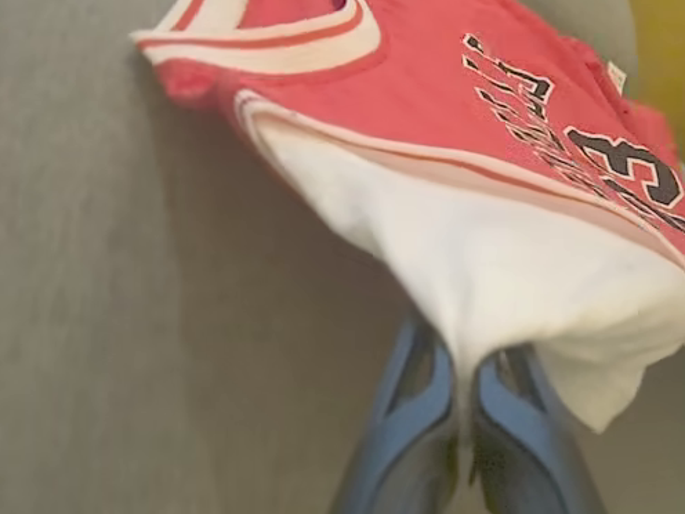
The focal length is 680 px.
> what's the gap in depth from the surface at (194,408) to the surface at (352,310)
Looks like 4.4 centimetres.
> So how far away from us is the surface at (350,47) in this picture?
About 24.3 centimetres from the camera.
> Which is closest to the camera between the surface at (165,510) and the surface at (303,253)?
The surface at (165,510) is in front.
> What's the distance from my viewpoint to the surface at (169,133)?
21.6 centimetres, roughly.
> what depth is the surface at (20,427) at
Estimated at 16.1 centimetres.
